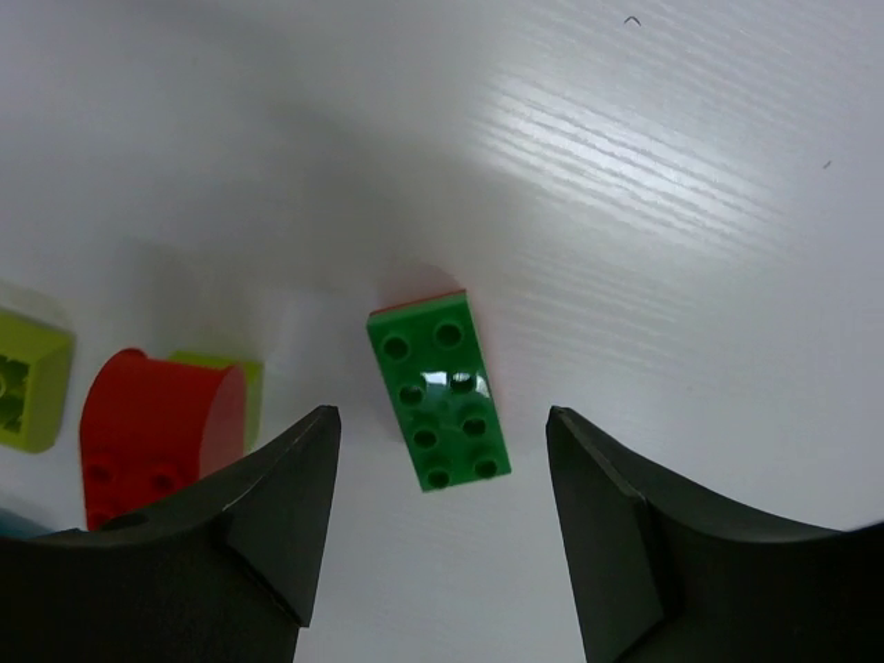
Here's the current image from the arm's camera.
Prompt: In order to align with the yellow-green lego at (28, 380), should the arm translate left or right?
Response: left

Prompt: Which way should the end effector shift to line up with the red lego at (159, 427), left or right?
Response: left

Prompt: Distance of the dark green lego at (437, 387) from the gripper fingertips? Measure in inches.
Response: 0.8

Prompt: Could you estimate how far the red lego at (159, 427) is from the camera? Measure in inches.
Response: 5.6

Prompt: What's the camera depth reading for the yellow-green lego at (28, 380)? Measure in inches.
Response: 6.8

